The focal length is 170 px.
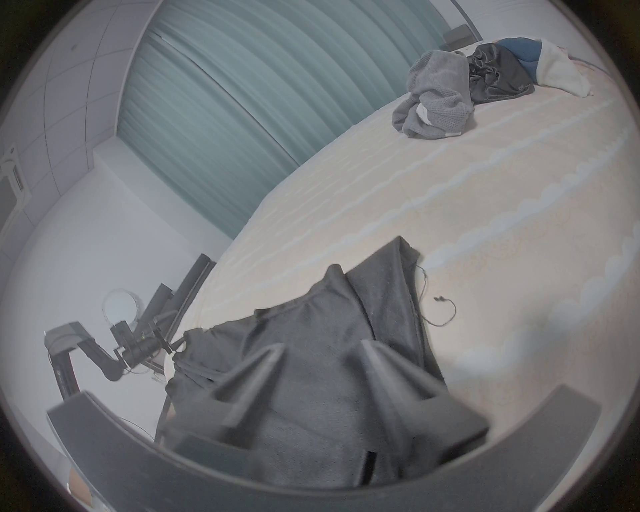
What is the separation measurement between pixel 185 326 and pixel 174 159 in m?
2.098

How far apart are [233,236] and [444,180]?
2.621 meters

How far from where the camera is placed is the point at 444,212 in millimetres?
131

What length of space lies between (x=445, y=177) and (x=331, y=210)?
18.0cm

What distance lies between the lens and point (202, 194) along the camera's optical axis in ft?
6.128

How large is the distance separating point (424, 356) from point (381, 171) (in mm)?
267

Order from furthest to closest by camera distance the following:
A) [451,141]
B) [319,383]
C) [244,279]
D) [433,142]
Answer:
[244,279] > [433,142] > [451,141] > [319,383]

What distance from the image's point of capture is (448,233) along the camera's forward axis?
4.64 inches

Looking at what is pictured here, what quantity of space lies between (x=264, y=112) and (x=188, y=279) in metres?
2.057

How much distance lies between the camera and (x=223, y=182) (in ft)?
5.554

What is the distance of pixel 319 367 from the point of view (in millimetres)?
116

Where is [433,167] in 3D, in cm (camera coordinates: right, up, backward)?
(14.0, 10.9, -17.3)

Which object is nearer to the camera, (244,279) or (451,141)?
(451,141)

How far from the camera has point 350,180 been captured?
319 mm

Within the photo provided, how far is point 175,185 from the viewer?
1.811 m

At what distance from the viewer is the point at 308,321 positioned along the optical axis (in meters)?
0.150

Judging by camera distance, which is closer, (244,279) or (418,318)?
(418,318)

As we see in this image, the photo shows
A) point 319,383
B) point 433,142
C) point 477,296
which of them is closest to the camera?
point 477,296

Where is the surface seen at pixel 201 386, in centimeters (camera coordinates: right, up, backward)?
(-20.8, -22.8, -21.9)

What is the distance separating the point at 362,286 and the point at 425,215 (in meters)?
0.091

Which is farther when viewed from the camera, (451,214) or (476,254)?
(451,214)

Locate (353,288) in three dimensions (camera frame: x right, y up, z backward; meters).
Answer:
(0.028, -0.026, -0.139)

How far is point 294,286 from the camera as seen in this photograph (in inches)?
8.75
